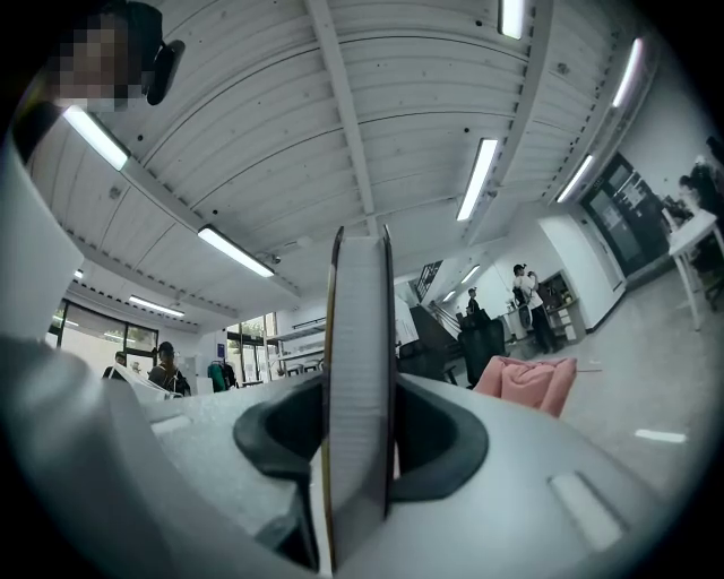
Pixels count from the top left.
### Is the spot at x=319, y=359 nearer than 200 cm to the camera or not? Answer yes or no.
No.

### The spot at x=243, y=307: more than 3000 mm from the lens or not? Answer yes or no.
Yes.

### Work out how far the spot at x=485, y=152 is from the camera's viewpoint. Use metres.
About 1.306 m.

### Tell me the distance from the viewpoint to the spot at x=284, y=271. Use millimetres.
About 3300 mm.

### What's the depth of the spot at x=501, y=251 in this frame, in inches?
About 156.9 in.

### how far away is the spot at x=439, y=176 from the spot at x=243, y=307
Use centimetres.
About 521.3 cm.

